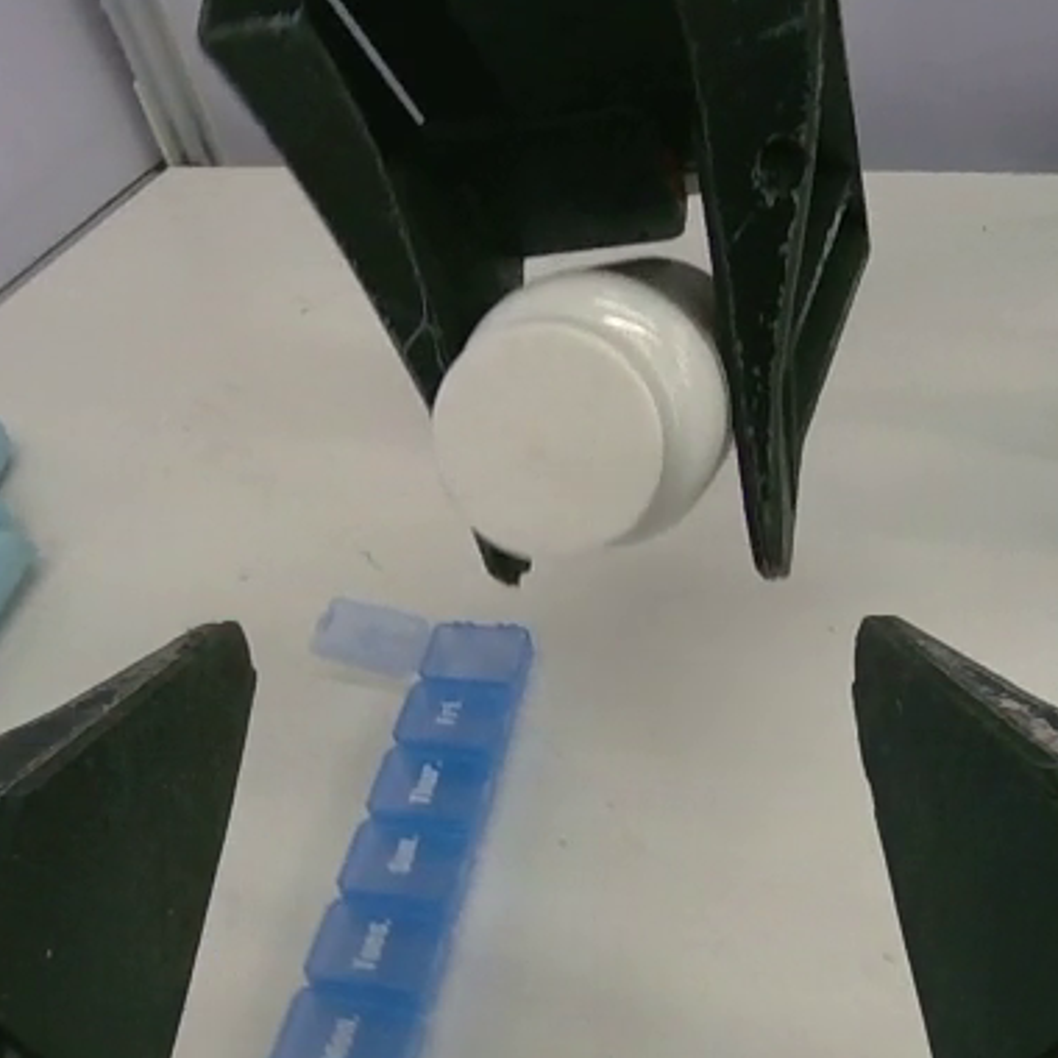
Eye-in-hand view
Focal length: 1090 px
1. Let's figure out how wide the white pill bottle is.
4.9cm
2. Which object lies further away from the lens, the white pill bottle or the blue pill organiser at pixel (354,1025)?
the blue pill organiser
